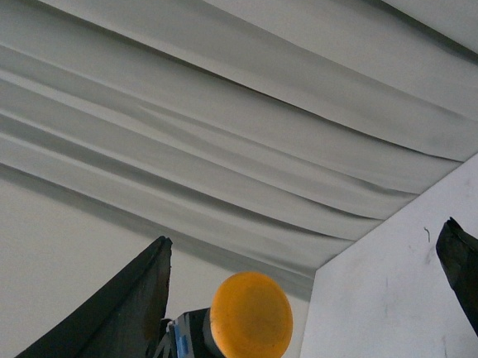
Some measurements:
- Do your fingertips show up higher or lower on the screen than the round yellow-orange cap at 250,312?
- higher
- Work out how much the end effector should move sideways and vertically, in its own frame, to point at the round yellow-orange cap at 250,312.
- 14 millimetres left / 48 millimetres down
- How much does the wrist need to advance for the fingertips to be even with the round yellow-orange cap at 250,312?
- 8 millimetres
